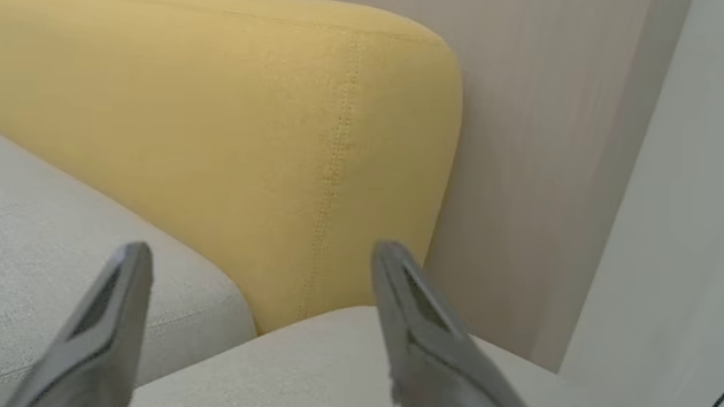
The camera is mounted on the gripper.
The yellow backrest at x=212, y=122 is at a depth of 74.4 cm.
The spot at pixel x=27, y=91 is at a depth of 106.2 cm.
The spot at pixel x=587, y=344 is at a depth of 108.6 cm.
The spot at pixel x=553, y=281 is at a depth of 85.0 cm.
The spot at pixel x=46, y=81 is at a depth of 100.5 cm.
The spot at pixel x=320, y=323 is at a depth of 58.4 cm.
